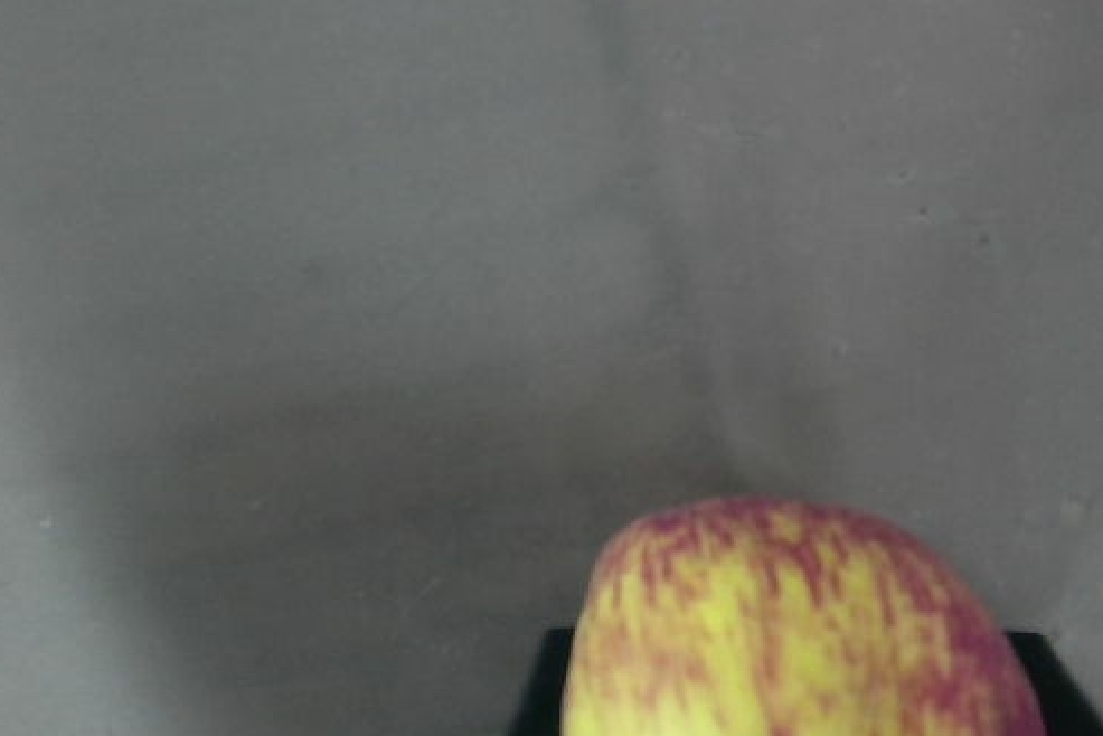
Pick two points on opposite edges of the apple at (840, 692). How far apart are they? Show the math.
Physical size ≈ 5.3 cm
Edge pixels: (567, 692), (1032, 692)
Size in pixels = 1032 - 567 = 465 px
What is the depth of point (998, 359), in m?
0.16
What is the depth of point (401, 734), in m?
0.18
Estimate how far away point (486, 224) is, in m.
0.15
